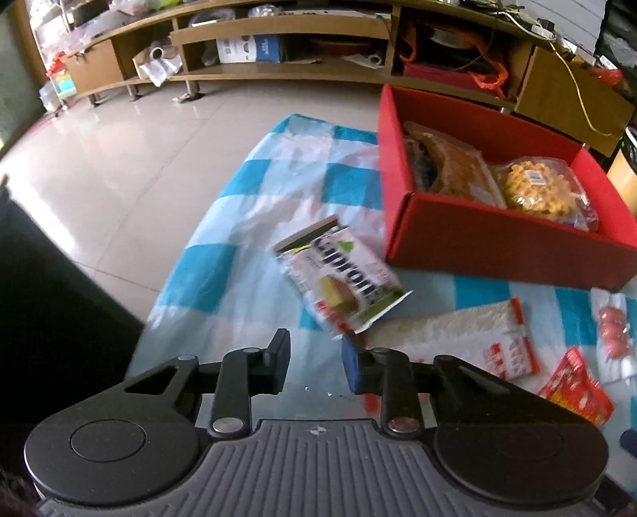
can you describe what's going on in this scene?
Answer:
a dark gripper reaches in from the bottom over a checked cloth scattered with snack packets. an open box with more packaged food sits on the right, and behind it there's a pale tiled floor and low wooden shelving with assorted clutter.
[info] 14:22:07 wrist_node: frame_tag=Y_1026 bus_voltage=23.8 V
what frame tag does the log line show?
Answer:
Y_1026
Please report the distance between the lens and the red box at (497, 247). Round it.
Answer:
17 cm.
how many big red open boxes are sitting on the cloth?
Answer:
there's just one.
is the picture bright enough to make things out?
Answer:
yes, it's well lit, with light reflecting off the floor on the left.
